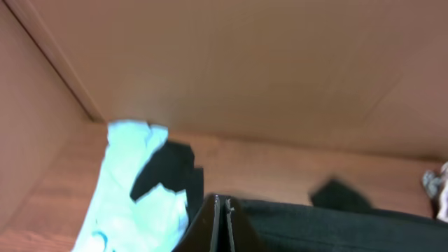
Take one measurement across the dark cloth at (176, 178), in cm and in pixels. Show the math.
Actual size ≈ 19.2 cm
Endpoints: (145, 166), (203, 189)
Size in the image = √((203 − 145)² + (189 − 166)²) = 62 px
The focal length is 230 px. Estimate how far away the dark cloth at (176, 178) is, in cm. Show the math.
Depth = focal length × actual size ÷ size in the image = 230 × 19.2 ÷ 62 = 71.2 cm
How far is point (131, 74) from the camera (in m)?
0.600
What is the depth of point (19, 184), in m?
0.606
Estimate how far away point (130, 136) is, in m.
0.748
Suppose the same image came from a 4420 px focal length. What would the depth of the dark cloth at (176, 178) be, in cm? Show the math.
Depth = focal length × actual size ÷ size in the image = 4420 × 19.2 ÷ 62 = 1368.8 cm
